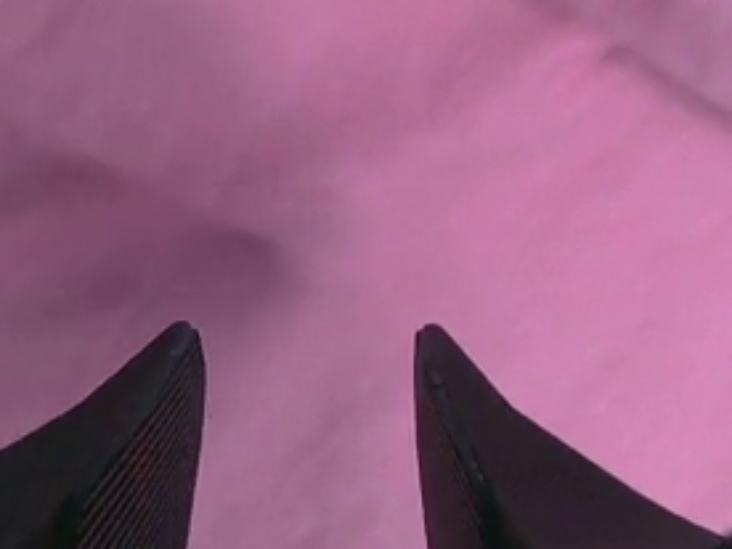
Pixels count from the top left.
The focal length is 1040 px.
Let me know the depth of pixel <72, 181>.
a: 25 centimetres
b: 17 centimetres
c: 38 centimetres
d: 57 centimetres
b
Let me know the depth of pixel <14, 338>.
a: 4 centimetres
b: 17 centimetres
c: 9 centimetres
b
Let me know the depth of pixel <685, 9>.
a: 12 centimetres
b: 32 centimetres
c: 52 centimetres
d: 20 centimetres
d
